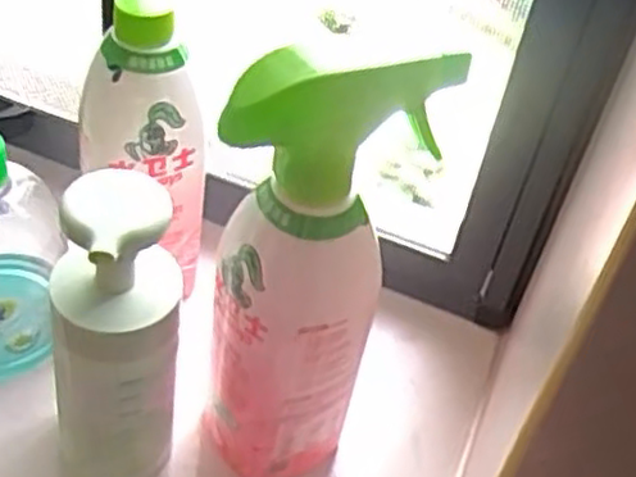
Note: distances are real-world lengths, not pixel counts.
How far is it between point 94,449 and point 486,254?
24.7 cm

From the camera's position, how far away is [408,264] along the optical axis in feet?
1.77

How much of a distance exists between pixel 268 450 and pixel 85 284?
12.2 cm

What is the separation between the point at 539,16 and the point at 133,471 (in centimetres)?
29.3

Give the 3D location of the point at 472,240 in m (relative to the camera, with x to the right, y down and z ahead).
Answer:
(0.090, 0.001, 0.516)

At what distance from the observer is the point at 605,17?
0.40 m

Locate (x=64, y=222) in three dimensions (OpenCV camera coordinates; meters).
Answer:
(-0.099, -0.006, 0.336)

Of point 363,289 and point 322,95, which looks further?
point 363,289

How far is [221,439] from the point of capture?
0.44 m

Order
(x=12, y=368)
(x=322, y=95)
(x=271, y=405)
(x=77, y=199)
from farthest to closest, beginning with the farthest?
(x=12, y=368), (x=271, y=405), (x=77, y=199), (x=322, y=95)

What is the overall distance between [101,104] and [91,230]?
12.1cm

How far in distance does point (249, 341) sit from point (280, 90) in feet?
0.41

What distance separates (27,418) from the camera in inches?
17.74

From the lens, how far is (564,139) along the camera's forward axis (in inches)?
17.84

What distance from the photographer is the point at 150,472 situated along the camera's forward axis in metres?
0.43

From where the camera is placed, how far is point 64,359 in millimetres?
378

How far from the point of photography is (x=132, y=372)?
375 millimetres

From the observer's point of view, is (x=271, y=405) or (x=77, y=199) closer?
(x=77, y=199)

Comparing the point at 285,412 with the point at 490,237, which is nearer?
the point at 285,412

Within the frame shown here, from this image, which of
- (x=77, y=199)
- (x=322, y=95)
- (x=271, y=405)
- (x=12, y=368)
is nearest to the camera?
(x=322, y=95)

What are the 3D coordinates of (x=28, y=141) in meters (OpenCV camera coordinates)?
(-0.197, -0.066, 0.582)

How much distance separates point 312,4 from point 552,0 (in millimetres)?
756

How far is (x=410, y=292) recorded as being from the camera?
1.804ft
